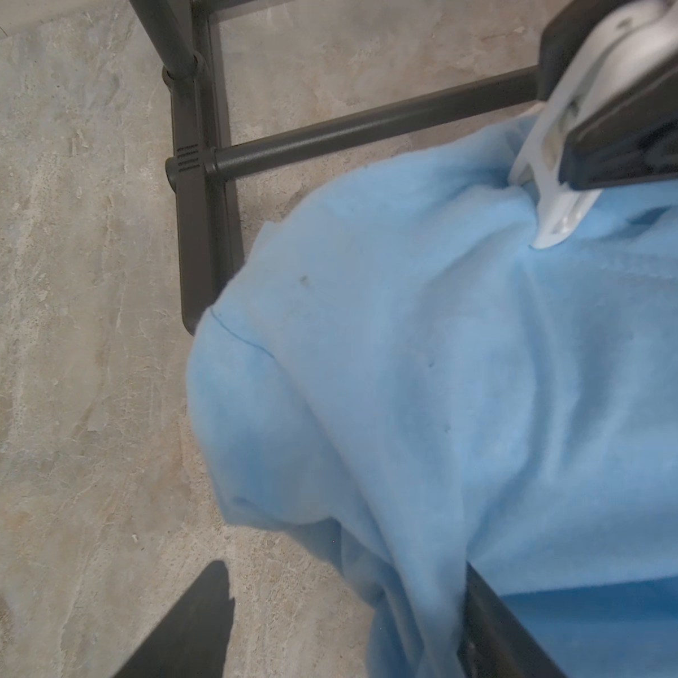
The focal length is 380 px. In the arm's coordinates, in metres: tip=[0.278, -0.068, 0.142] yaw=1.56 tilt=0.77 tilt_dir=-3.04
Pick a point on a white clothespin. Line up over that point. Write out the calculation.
White clothespin: at (647, 29)
Going straight down, the gripper lands at: (367, 519)
Gap right in the image ≈ 0.076 m
Gap up in the image ≈ 0.113 m
Image right, in the arm's axes = (cos(yaw), sin(yaw)) = (cos(1.56), sin(1.56)) = (0.011, 1.000)
Image up, in the arm's axes = (-sin(yaw), cos(yaw)) = (-1.000, 0.011)
Move = gap right · image right + gap up · image up = 0.076 · (0.011, 1.000) + 0.113 · (-1.000, 0.011) = (-0.112, 0.077) m
Target = tip + move = (0.278, -0.068) + (-0.112, 0.077) = (0.166, 0.009) m
Distance to move = √((-0.112)² + 0.077²) = 0.136 m
Lined up to begin with (within 0.02 m)? 0.136 ≥ 0.02, so no
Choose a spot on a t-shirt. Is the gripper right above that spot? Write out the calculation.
T-shirt: at (605, 415)
Going straight down, the gripper lands at: (367, 519)
Gap right in the image ≈ 0.066 m
Gap up in the image ≈ 0.034 m
Image right, in the arm's axes = (cos(yaw), sin(yaw)) = (cos(1.56), sin(1.56)) = (0.011, 1.000)
Image up, in the arm's axes = (-sin(yaw), cos(yaw)) = (-1.000, 0.011)
Move = gap right · image right + gap up · image up = 0.066 · (0.011, 1.000) + 0.034 · (-1.000, 0.011) = (-0.033, 0.066) m
Target = tip + move = (0.278, -0.068) + (-0.033, 0.066) = (0.245, -0.002) m
Distance to move = √((-0.033)² + 0.066²) = 0.074 m
Lined up (within 0.02 m)? 0.074 ≥ 0.02, so no
